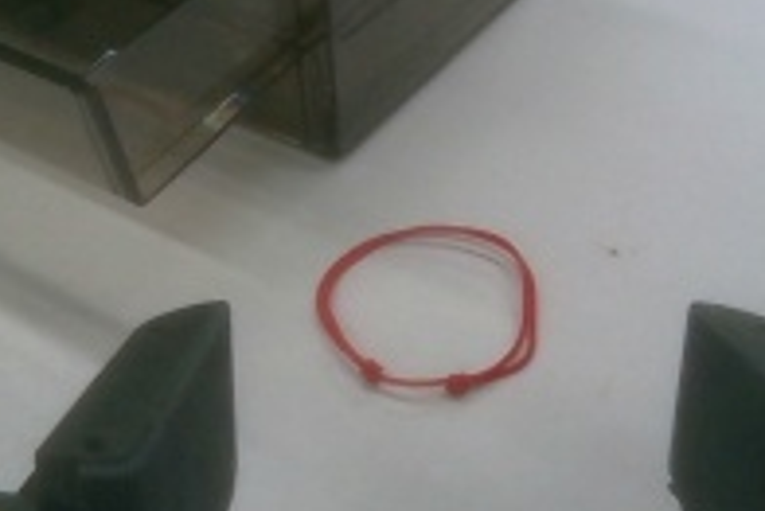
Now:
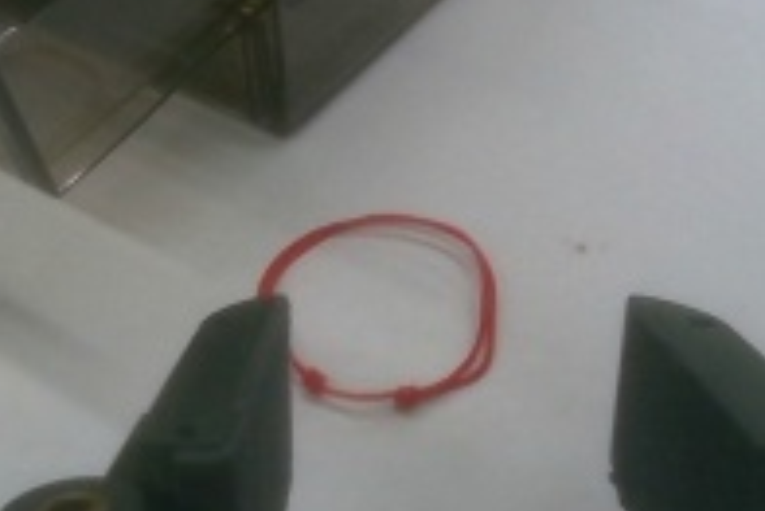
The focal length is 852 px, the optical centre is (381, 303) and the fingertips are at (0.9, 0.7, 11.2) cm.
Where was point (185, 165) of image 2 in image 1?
[244, 187]
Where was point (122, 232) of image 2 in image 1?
[189, 246]
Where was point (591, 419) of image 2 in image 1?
[631, 403]
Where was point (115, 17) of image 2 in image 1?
[191, 48]
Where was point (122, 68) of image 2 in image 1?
[184, 105]
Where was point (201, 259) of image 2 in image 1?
[261, 268]
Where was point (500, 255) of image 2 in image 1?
[539, 259]
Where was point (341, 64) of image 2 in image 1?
[384, 96]
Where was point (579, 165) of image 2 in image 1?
[609, 179]
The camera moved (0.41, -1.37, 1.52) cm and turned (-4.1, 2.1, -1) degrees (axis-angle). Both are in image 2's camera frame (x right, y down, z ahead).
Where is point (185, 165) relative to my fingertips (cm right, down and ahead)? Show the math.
Same point in image 1: (244, 187)
Lens distortion: small
Without the rotation = (244, 187) rotated by (4.1, -2.1, 1) degrees = (212, 120)
Shift in y = 120 - 165 = -45 px
Pixels from centre = 120 - 303 = -183 px
Depth = (focal length × move down - pixels from centre × move ahead) / shift = (852 × (-1.37) - (-183) × 1.52) / (-45) = (-1167.24 - (-278.16)) / (-45) = -889.08 / (-45) = 19.8 cm
Right of the camera = (x - centre x) × depth / focal length = (185 - 381) × 19.8 / 852 = -4.6 cm
Down from the camera = (y - centre y) × depth / focal length = (165 - 303) × 19.8 / 852 = -3.2 cm
From the fingertips = (right, down, depth) - fingertips = (-4.6, -3.2, 19.8) - (0.9, 0.7, 11.2) = (-5.5, -3.9, 8.6) cm
Between the fingers? no
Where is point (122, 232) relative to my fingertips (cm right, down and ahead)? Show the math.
Same point in image 1: (189, 246)
Lens distortion: small
Without the rotation = (189, 246) rotated by (4.1, -2.1, 1) degrees = (156, 180)
Shift in y = 180 - 232 = -52 px
Pixels from centre = 180 - 303 = -123 px
Depth = (focal length × move down - pixels from centre × move ahead) / shift = (852 × (-1.37) - (-123) × 1.52) / (-52) = (-1167.24 - (-186.96)) / (-52) = -980.28 / (-52) = 18.9 cm
Right of the camera = (x - centre x) × depth / focal length = (122 - 381) × 18.9 / 852 = -5.7 cm
Down from the camera = (y - centre y) × depth / focal length = (232 - 303) × 18.9 / 852 = -1.6 cm
From the fingertips = (right, down, depth) - fingertips = (-5.7, -1.6, 18.9) - (0.9, 0.7, 11.2) = (-6.6, -2.3, 7.7) cm
Between the fingers? no
